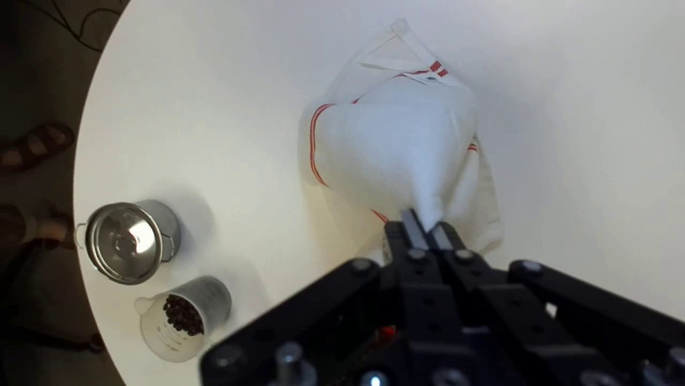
Looking at this photo, what's the depth of the lidded steel pot at (125, 243) in millimeters? Digits only. -> 475
Give me the depth of the surface at (656, 188). [millimeters] Digits only. -> 435
Less than 400 millimeters from the camera: is that where the surface at (108, 314) is? Reply YES or NO. -> NO
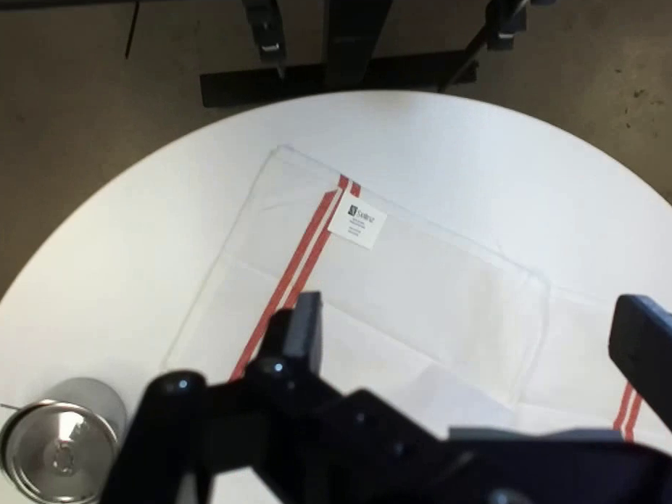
Looking at this photo, what's the depth of the towel at (422, 273) in millimeters? Digits only. -> 558
Give me the depth of the surface at (554, 333). [millimeters] Digits only. -> 566
Less than 40 millimeters from the camera: is that where the surface at (398, 475) is? Reply YES or NO. -> NO
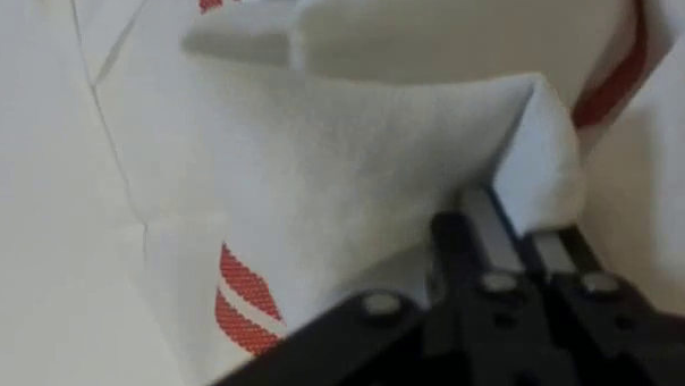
Looking at this photo, what's the depth of the surface at (103, 276) in millimeters? Digits only. -> 337
Give me the depth of the surface at (92, 335). [millimeters] Digits only. -> 349
Less than 700 millimeters from the camera: is that where the surface at (27, 78) is? Reply YES or NO. -> YES
